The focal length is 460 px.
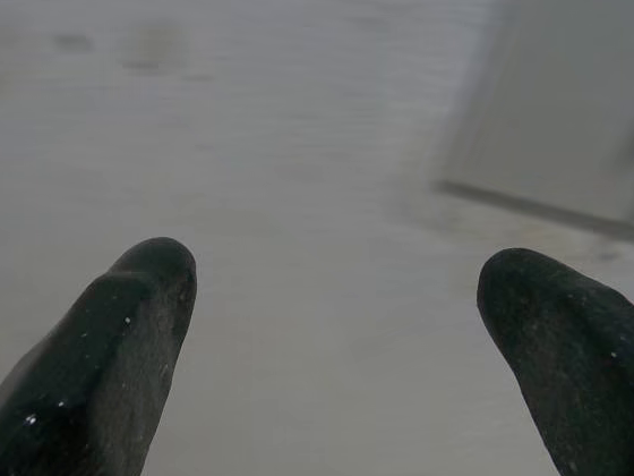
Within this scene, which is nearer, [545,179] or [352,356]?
[545,179]

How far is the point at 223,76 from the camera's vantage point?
213 millimetres

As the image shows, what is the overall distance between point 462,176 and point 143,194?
0.165 metres

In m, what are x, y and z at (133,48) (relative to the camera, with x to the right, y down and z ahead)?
(-0.086, -0.089, 0.210)

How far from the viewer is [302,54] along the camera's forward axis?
0.673ft

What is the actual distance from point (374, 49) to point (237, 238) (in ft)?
0.392

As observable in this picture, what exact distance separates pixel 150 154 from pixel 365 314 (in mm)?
147

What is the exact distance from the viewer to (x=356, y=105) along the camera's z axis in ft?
0.700

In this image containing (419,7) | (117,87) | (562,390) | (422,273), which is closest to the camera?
(562,390)

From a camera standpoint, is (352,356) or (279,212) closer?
(279,212)

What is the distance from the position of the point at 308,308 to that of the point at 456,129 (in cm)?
12.8

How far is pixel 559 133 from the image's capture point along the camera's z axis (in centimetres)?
20.9

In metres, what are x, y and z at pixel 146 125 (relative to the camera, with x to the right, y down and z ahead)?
(-0.085, -0.056, 0.227)

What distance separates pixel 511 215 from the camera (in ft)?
0.757

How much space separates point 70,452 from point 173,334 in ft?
0.110

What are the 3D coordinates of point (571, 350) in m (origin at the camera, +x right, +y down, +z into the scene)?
(0.040, 0.018, 0.073)

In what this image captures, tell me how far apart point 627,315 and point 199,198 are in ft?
0.678

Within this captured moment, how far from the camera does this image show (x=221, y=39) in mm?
205

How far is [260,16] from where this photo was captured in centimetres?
19.9

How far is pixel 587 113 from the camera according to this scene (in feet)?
0.669

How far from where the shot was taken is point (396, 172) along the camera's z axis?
0.744 feet

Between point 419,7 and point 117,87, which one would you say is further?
point 117,87

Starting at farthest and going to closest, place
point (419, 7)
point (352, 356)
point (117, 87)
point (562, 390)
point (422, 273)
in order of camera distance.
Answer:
point (352, 356)
point (422, 273)
point (117, 87)
point (419, 7)
point (562, 390)
